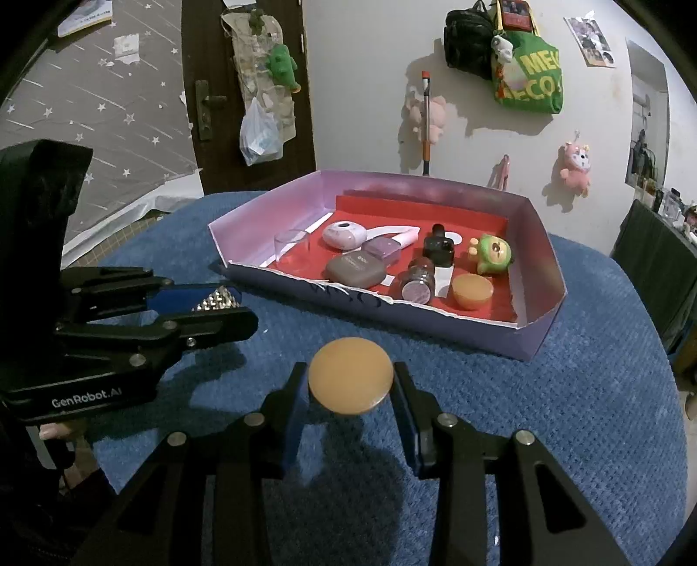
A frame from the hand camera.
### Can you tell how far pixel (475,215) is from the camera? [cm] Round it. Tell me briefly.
Maybe 32 centimetres.

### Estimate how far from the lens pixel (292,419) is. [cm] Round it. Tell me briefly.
Close to 8 centimetres.

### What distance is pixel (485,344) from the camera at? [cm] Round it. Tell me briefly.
18 centimetres or so.

